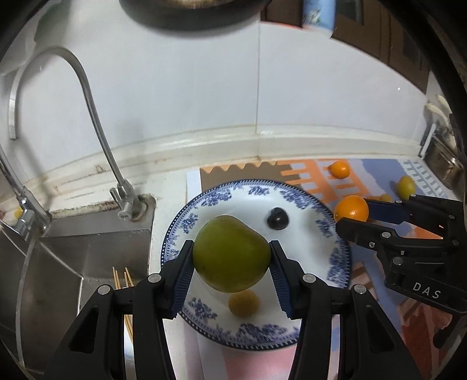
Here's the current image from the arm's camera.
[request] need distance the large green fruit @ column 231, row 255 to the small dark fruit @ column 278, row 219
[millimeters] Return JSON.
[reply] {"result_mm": 118}
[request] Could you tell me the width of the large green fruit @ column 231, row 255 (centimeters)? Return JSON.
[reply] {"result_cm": 4.7}
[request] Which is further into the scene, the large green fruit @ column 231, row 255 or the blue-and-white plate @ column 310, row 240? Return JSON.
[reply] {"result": "blue-and-white plate"}
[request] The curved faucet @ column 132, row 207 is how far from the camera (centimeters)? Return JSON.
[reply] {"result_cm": 22.4}
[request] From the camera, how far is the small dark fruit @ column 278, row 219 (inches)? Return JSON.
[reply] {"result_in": 7.9}
